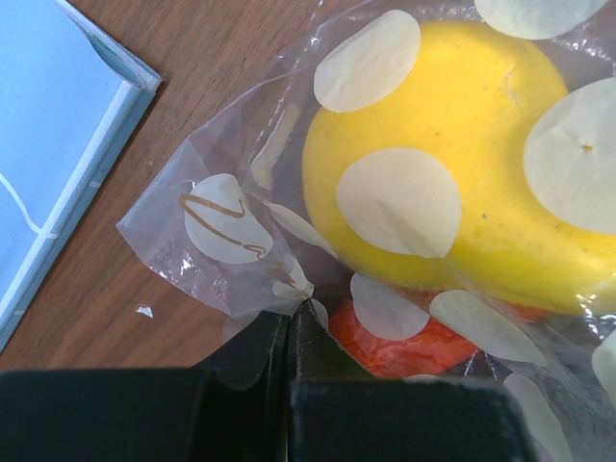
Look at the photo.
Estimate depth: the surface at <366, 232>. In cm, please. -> 9.7 centimeters, roughly.
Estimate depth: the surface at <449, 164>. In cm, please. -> 8.3 centimeters, roughly.
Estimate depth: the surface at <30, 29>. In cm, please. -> 12.6 centimeters, roughly.
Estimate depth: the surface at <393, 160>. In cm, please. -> 8.8 centimeters, roughly.
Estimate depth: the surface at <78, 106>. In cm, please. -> 12.9 centimeters, roughly.
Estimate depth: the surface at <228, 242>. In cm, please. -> 13.2 centimeters, roughly.
